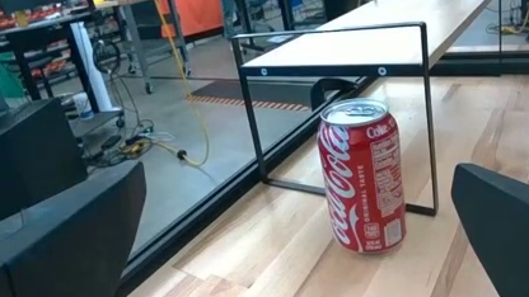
<question>How far does the hand have to reach forward to get level with the Coca-Cola can in millimeters?</question>
<answer>183</answer>
<question>sideways move needed to align with the Coca-Cola can in millimeters?</question>
<answer>right: 67</answer>
